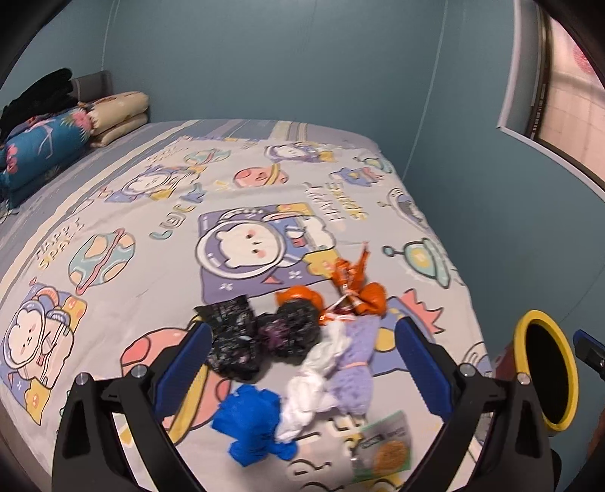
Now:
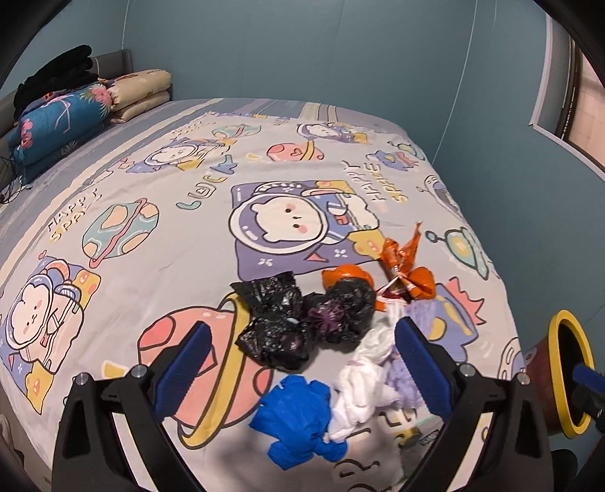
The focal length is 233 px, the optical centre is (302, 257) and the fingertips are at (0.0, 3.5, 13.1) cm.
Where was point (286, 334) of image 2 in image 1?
[238, 350]
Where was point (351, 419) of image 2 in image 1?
[294, 422]
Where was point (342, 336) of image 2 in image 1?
[288, 351]
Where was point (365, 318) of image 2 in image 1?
[307, 335]
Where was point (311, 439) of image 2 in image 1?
[262, 439]
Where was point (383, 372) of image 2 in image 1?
[325, 382]
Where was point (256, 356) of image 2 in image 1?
[216, 369]
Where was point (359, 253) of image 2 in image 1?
[313, 273]
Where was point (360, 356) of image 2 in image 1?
[306, 368]
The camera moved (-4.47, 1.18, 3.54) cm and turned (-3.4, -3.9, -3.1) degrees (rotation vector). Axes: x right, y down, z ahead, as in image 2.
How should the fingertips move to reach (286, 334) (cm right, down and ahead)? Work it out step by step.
In image 1: (238, 350)
Lens distortion: too large to triangulate
Depth ≈ 21.0 cm
Right of the camera ≈ -1.5 cm
Down from the camera ≈ 7.2 cm
From the fingertips = (right, down, depth) - fingertips = (-1.5, 7.2, 21.0) - (0.0, 3.5, 13.1) = (-1.5, 3.7, 7.9) cm
Is that point where the fingertips would close? no
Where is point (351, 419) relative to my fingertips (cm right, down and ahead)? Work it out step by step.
In image 1: (294, 422)
Lens distortion: too large to triangulate
Depth ≈ 15.9 cm
Right of the camera ≈ 4.1 cm
Down from the camera ≈ 13.7 cm
From the fingertips = (right, down, depth) - fingertips = (4.1, 13.7, 15.9) - (0.0, 3.5, 13.1) = (4.1, 10.2, 2.8) cm
Is that point where the fingertips would close? no
